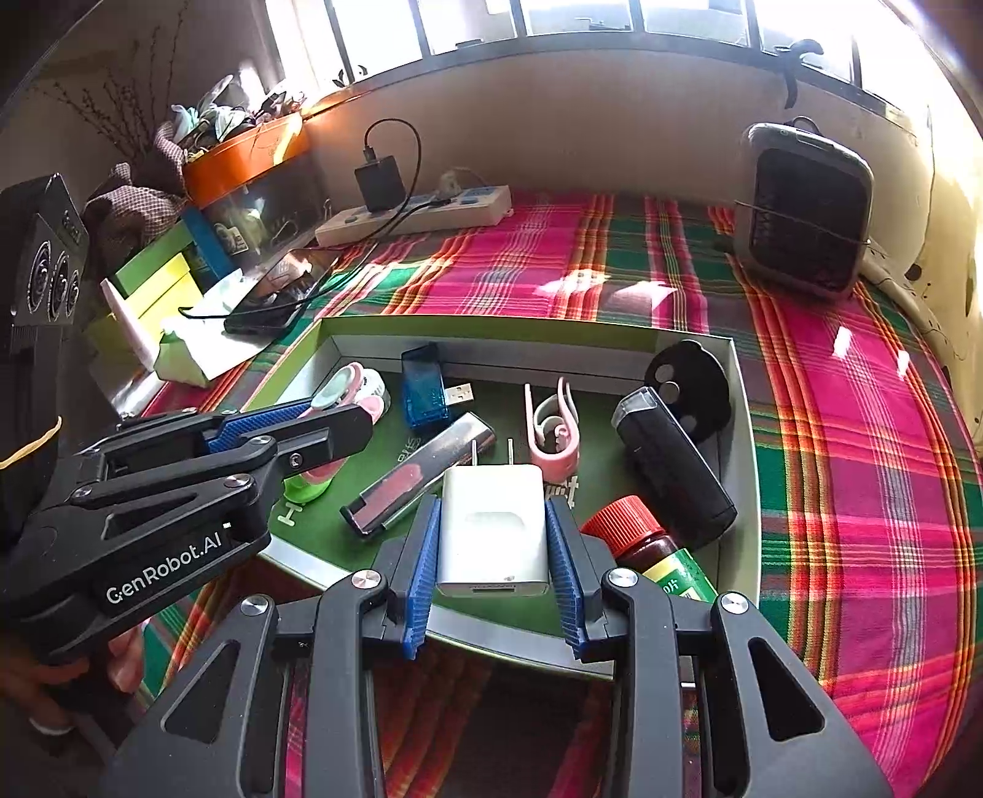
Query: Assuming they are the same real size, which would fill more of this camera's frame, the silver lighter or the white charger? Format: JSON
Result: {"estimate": "the white charger"}
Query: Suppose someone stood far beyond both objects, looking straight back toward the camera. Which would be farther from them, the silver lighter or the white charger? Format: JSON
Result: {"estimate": "the white charger"}
